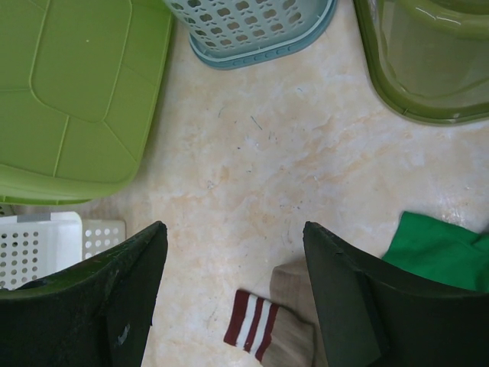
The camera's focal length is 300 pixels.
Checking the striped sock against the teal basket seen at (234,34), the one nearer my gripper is the striped sock.
